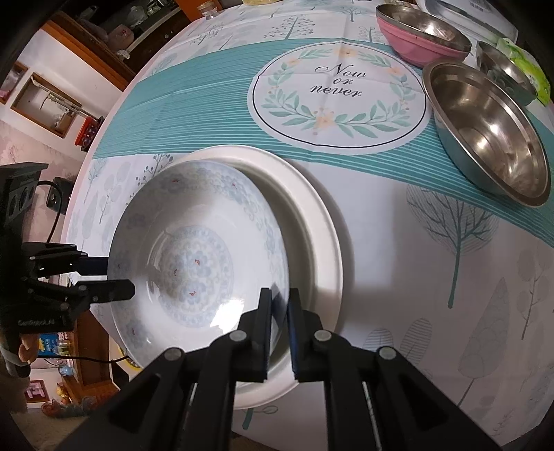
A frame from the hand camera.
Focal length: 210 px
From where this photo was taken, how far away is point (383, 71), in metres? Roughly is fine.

0.16

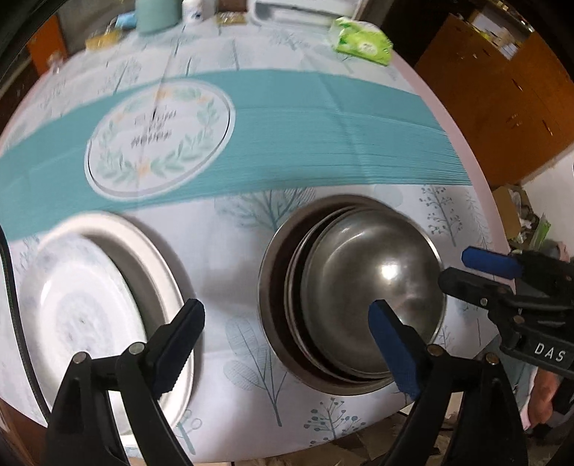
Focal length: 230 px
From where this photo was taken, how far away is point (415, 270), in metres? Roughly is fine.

0.14

